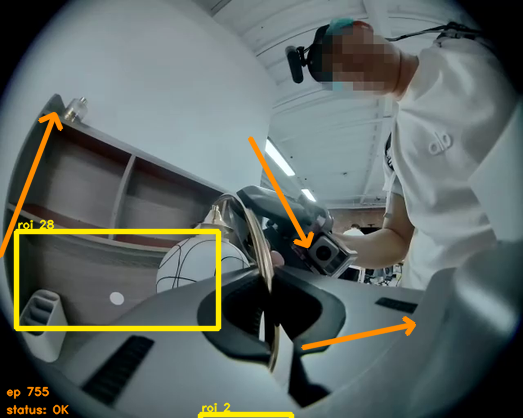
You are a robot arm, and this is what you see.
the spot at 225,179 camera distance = 0.60m
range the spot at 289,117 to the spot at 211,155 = 1.68m
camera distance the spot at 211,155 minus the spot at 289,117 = -1.07m
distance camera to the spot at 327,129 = 1.68m
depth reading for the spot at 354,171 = 2.53m
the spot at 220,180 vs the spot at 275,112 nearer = the spot at 220,180
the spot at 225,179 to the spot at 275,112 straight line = 1.62m
